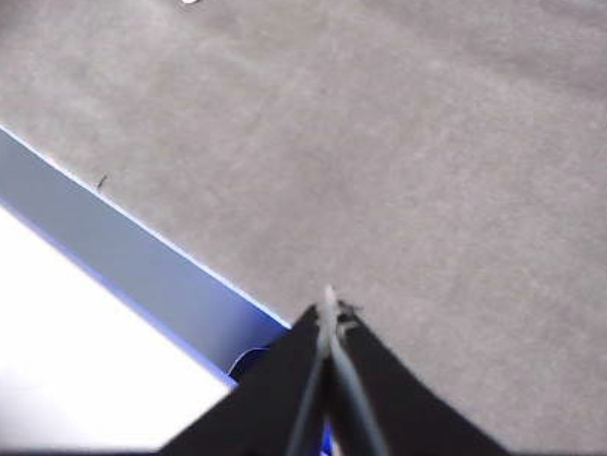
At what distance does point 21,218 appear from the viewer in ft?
1.48

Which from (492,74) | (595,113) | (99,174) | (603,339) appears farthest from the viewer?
(99,174)

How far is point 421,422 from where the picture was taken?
0.290ft

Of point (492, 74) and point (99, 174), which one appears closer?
point (492, 74)

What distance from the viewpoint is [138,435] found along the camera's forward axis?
394 millimetres

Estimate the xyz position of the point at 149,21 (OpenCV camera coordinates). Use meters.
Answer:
(-0.101, -0.136, 0.443)

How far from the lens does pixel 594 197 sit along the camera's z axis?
0.32 meters

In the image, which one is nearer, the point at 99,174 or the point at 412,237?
the point at 412,237

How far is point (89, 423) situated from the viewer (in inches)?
15.76

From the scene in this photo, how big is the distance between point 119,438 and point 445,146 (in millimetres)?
244

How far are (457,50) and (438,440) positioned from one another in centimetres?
30.8

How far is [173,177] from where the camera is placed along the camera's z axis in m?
0.40

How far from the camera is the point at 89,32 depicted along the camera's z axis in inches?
18.10

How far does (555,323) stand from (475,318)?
0.04 m

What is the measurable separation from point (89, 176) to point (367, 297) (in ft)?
0.65

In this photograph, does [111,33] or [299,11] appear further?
[111,33]

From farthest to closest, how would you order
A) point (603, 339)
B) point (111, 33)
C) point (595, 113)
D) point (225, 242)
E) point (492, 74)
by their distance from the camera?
point (111, 33)
point (225, 242)
point (492, 74)
point (595, 113)
point (603, 339)

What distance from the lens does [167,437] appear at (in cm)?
38.6

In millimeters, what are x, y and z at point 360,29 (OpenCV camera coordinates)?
(33, -115, 384)

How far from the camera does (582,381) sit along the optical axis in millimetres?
298

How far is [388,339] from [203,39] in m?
0.22

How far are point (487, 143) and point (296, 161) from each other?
0.10 metres

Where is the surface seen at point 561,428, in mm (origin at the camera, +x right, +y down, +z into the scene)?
(112, 87, 296)
